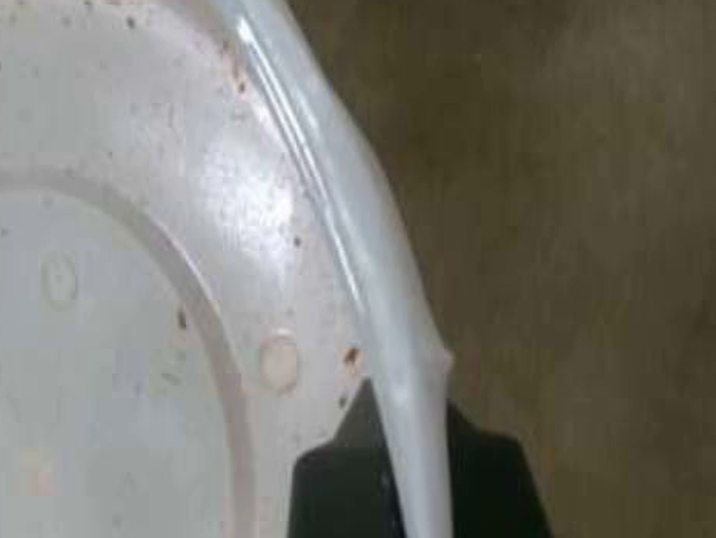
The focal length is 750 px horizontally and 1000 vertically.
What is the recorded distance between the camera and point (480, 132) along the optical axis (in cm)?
76.4

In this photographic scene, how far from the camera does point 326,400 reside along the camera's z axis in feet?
0.56

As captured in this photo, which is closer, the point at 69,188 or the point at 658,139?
the point at 69,188

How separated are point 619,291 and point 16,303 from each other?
0.66 m

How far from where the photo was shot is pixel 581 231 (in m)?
0.75

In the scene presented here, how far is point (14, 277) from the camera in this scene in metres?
0.19

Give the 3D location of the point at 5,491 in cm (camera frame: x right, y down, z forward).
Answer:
(-9.3, 4.4, 19.1)

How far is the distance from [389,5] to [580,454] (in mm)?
396

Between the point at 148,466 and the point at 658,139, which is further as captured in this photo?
the point at 658,139

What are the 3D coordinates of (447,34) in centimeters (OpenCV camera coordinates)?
(8.7, -16.9, 75.8)

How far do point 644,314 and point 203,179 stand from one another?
2.157ft

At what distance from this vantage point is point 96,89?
0.18 m

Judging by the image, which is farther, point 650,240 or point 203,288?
point 650,240

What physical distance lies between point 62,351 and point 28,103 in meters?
0.05

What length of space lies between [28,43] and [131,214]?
41 millimetres

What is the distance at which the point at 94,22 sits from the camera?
0.593ft

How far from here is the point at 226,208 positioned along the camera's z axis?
0.18m

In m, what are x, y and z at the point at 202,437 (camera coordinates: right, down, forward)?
(-0.038, 0.031, 0.179)

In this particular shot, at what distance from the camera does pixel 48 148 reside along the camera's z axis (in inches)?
7.34

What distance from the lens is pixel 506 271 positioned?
0.78 metres

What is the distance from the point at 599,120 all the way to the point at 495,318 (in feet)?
0.58
